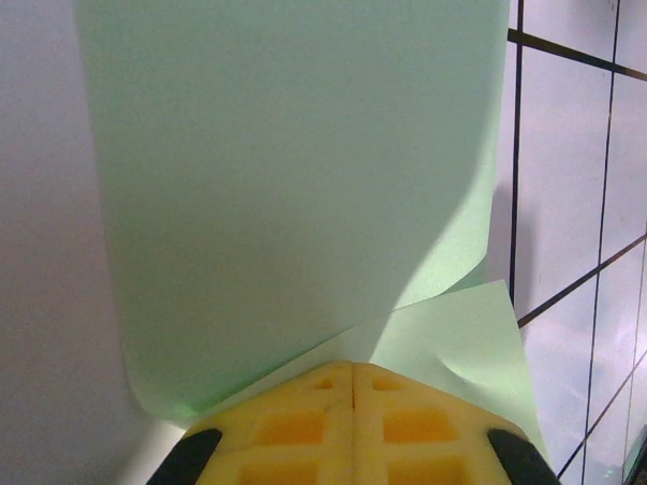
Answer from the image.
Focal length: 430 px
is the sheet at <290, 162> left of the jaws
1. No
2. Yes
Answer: 2
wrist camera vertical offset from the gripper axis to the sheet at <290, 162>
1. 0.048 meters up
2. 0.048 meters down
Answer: 1
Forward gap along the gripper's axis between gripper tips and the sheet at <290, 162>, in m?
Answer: 0.008 meters
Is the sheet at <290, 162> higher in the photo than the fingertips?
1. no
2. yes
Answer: 2
